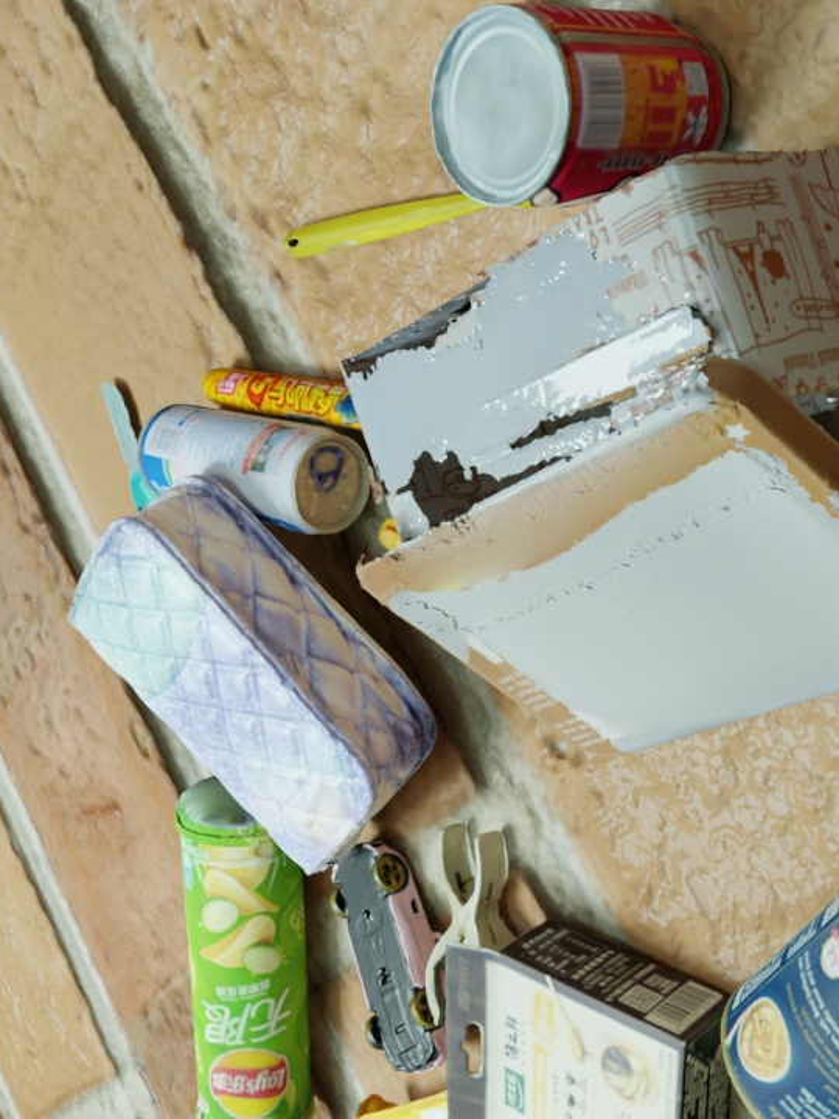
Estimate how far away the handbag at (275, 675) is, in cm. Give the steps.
Opposite edges: (114, 521), (384, 806)
Physical size parallel to the image plane ≈ 19.8 cm
Size in pixels = √((384 − 114)² + (806 − 521)²) = 393 px
Focal length ≈ 1430 px
Depth = focal length × physical size / size in pixels = 1430 × 19.8 / 393 = 72.0 cm
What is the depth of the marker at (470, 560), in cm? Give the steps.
Opposite edges: (368, 593), (530, 532)
Physical size parallel to the image plane ≈ 8.0 cm
Size in pixels = √((530 − 368)² + (593 − 532)²) = 173 px
Depth = focal length × physical size / size in pixels = 1430 × 8.0 / 173 = 66.1 cm
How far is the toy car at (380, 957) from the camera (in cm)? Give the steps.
Opposite edges: (366, 843), (421, 1072)
Physical size parallel to the image plane ≈ 12.4 cm
Size in pixels = √((421 − 366)² + (1072 − 843)²) = 236 px
Depth = focal length × physical size / size in pixels = 1430 × 12.4 / 236 = 75.1 cm
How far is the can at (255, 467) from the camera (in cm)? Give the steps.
Opposite edges: (139, 442), (369, 492)
Physical size parallel to the image plane ≈ 12.1 cm
Size in pixels = √((369 − 139)² + (492 − 442)²) = 235 px
Depth = focal length × physical size / size in pixels = 1430 × 12.1 / 235 = 73.6 cm
